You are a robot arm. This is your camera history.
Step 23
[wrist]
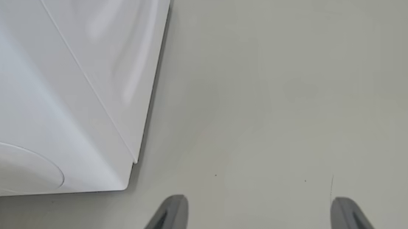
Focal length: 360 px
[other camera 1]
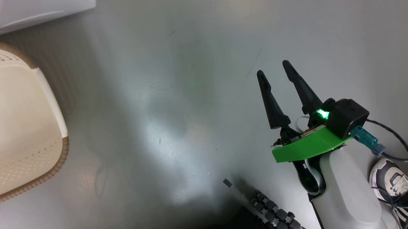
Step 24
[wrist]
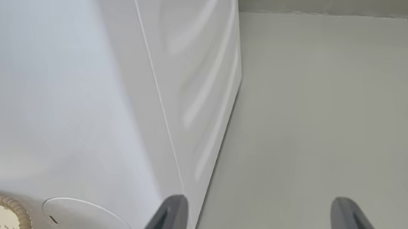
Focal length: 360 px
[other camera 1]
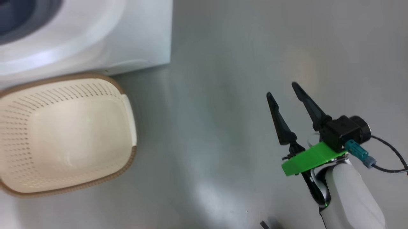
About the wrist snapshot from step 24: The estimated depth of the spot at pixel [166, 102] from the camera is 32.4 cm.
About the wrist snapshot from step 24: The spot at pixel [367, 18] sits 76.5 cm from the camera.
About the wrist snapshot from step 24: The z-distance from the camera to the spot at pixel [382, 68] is 63.9 cm.
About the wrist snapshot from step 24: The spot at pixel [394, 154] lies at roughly 48.7 cm from the camera.
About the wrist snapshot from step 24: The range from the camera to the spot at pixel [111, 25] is 23.5 cm.
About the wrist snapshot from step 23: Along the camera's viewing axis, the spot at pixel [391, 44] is 45.6 cm out.
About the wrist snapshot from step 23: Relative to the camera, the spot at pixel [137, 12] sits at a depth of 43.4 cm.
